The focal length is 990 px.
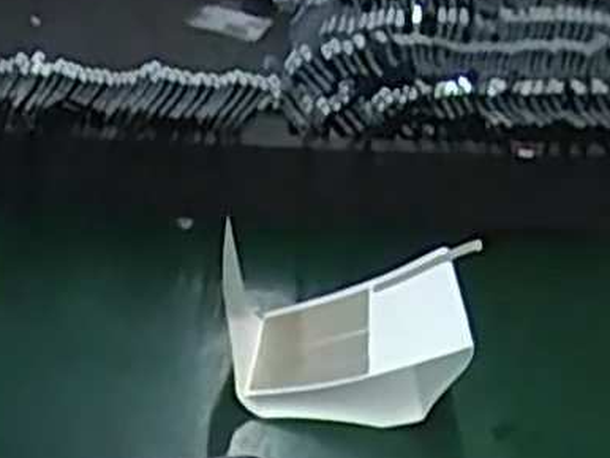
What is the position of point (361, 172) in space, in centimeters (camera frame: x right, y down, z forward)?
(2.5, -2.5, 45.0)

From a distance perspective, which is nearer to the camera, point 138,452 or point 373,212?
point 138,452

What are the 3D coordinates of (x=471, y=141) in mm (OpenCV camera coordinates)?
(75, -39, 457)

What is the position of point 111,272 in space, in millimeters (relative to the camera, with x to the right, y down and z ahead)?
(-86, 19, 433)

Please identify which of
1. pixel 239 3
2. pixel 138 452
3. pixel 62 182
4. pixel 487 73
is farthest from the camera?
pixel 239 3

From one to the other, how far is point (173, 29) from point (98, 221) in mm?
219

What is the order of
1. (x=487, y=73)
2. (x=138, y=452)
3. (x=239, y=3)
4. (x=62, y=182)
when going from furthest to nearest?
(x=239, y=3), (x=487, y=73), (x=62, y=182), (x=138, y=452)

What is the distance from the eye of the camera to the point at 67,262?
432mm

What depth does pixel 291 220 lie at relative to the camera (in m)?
0.454

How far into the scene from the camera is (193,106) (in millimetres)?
462

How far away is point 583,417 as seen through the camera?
37.6 cm

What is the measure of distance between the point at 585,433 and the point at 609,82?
207 mm

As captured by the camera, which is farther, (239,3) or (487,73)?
(239,3)

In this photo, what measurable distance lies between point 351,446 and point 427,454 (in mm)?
27

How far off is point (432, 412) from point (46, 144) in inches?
8.01

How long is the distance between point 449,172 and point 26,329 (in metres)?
0.200

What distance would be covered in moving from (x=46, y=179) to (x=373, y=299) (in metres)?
0.156

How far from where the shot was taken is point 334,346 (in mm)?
371

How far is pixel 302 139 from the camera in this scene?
0.455 meters

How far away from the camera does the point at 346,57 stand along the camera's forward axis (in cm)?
52.2

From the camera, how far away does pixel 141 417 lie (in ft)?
1.138

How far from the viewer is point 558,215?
0.492 m
